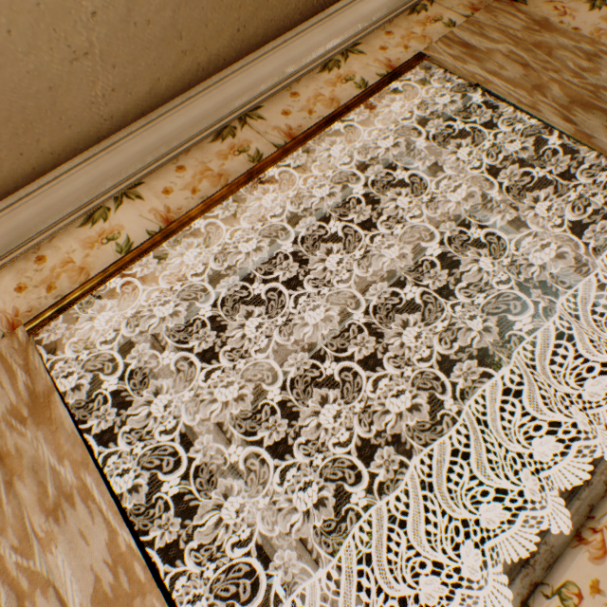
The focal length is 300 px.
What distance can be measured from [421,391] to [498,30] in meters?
38.3

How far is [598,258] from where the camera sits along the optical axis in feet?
4.56

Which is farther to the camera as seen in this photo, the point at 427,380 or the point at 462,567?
the point at 427,380

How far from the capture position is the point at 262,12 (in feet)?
5.43

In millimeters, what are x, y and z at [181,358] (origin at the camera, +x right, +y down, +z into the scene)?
(-540, 246, 1345)

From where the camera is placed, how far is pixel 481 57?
167 cm

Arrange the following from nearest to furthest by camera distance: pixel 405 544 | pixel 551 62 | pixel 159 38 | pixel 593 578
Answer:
pixel 593 578, pixel 159 38, pixel 551 62, pixel 405 544

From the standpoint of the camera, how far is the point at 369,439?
36.8 meters

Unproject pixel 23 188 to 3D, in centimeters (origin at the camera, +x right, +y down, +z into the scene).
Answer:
(-137, -56, 148)

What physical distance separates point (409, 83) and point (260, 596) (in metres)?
16.5

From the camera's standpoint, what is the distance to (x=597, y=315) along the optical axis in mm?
14852

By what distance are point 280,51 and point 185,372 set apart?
189 cm

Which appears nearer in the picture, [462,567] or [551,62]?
[551,62]

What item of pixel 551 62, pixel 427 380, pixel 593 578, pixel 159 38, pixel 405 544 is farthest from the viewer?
pixel 427 380

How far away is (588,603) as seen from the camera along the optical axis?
920 mm

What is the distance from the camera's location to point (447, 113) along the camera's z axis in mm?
1840

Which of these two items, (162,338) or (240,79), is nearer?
(162,338)

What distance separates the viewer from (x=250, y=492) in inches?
44.0

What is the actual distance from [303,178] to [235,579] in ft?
139

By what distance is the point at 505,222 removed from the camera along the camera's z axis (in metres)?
1.52

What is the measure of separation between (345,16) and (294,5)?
0.38 m

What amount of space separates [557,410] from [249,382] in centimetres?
1381

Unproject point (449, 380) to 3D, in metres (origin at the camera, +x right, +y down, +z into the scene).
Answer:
(13.90, 7.38, 28.98)
